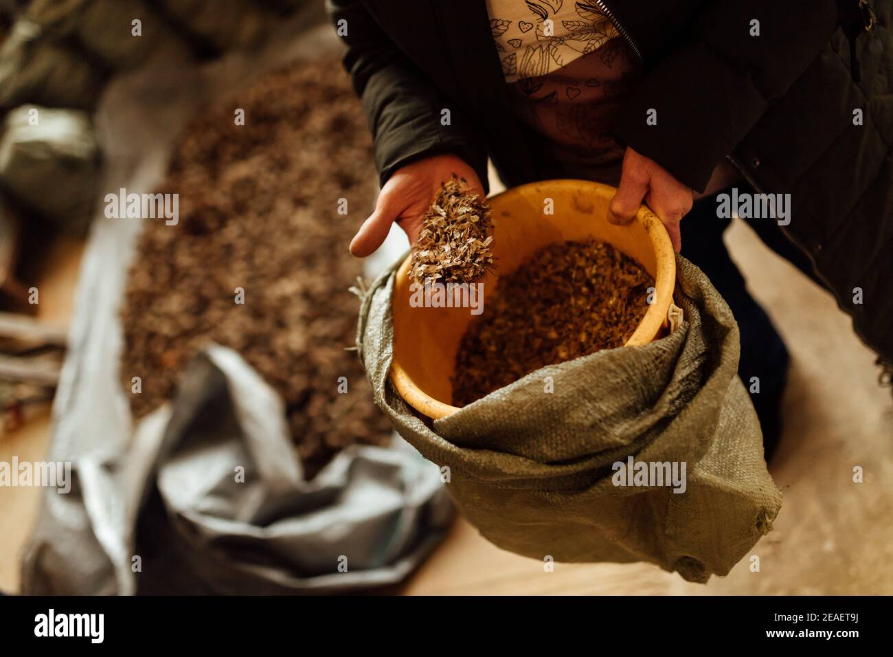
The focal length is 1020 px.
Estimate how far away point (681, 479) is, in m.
0.882
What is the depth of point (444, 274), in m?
0.929
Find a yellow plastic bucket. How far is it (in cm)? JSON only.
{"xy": [511, 249], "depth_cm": 102.3}
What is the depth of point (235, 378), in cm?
149.3
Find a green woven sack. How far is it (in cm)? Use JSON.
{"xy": [593, 431], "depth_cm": 83.3}
